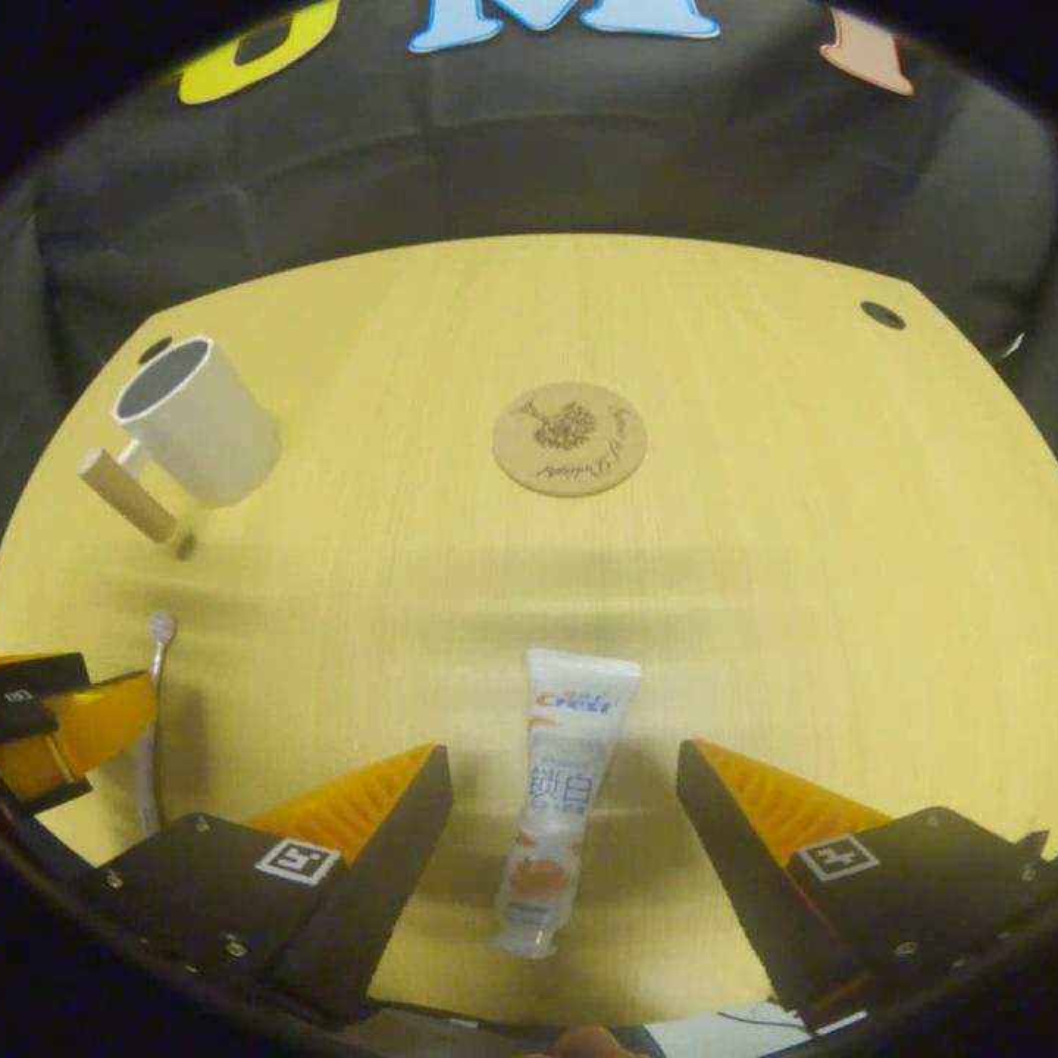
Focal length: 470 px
Checking: how far is the round cork coaster located at (566, 431) from the white toothpaste tube located at (579, 685)? Round it. 18 centimeters
Measure the width of the round cork coaster located at (566, 431) from the image. Round it. 10 centimeters
Work out how far the white toothpaste tube located at (579, 685) is from the camera's viewpoint. Round it. 20 centimeters
From where this photo was taken, how far away is the round cork coaster located at (566, 431)? Round it. 30 centimeters
